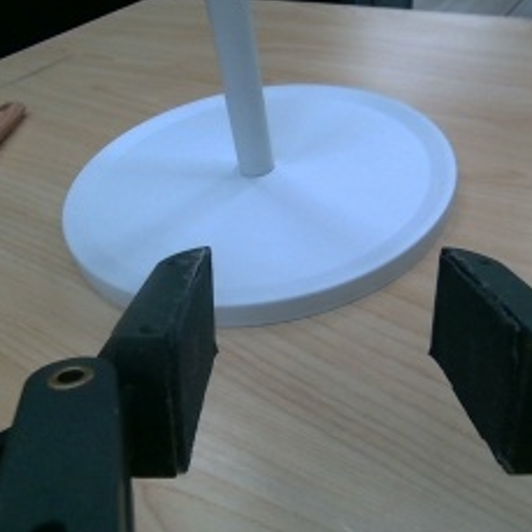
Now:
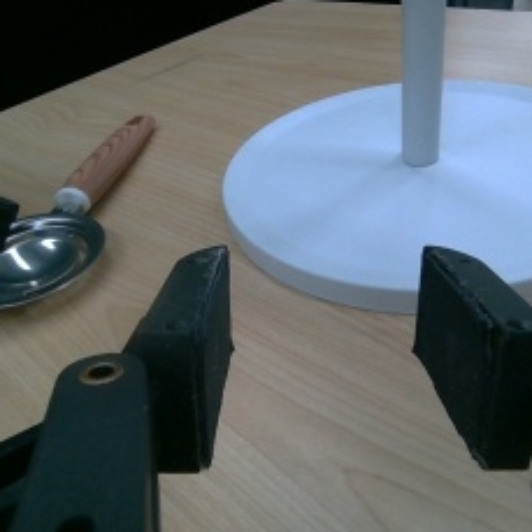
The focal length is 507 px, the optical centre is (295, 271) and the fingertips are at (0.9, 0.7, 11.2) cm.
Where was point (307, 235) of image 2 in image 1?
[138, 252]
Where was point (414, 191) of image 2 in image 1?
[246, 201]
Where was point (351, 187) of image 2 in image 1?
[189, 199]
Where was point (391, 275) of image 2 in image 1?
[223, 290]
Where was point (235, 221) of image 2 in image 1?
[69, 240]
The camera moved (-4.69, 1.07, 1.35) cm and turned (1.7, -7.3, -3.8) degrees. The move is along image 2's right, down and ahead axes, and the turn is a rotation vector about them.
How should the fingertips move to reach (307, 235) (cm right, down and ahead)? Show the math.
Same point in image 1: (138, 252)
Lens distortion: small
With the camera's turn undone = (138, 252) rotated by (-1.7, 7.3, 3.8) degrees = (208, 259)
Disparity in x = 208 - 307 = -99 px
Pixels from centre = 208 - 295 = -87 px
Depth = (focal length * move right - pixels from centre * move ahead) / disparity = (507 * (-4.69) - (-87) * 1.35) / (-99) = (-2377.83 - (-117.45)) / (-99) = -2260.38 / (-99) = 22.8 cm
Right of the camera = (x - centre x) * depth / focal length = (307 - 295) * 22.8 / 507 = 0.5 cm
Down from the camera = (y - centre y) * depth / focal length = (235 - 271) * 22.8 / 507 = -1.6 cm
Offset = (right, down, depth) - fingertips = (0.5, -1.6, 22.8) - (0.9, 0.7, 11.2) = (-0.4, -2.3, 11.6) cm
Would closing now pinch that exact spot? no
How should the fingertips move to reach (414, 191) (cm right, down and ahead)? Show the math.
Same point in image 1: (246, 201)
Lens distortion: small
With the camera's turn undone = (246, 201) rotated by (-1.7, 7.3, 3.8) degrees = (315, 216)
Disparity in x = 315 - 414 = -99 px
Pixels from centre = 315 - 295 = 20 px
Depth = (focal length * move right - pixels from centre * move ahead) / disparity = (507 * (-4.69) - 20 * 1.35) / (-99) = (-2377.83 - 27) / (-99) = -2404.83 / (-99) = 24.3 cm
Right of the camera = (x - centre x) * depth / focal length = (414 - 295) * 24.3 / 507 = 5.7 cm
Down from the camera = (y - centre y) * depth / focal length = (191 - 271) * 24.3 / 507 = -3.8 cm
Offset = (right, down, depth) - fingertips = (5.7, -3.8, 24.3) - (0.9, 0.7, 11.2) = (4.8, -4.5, 13.1) cm
Would closing now pinch that exact spot? no
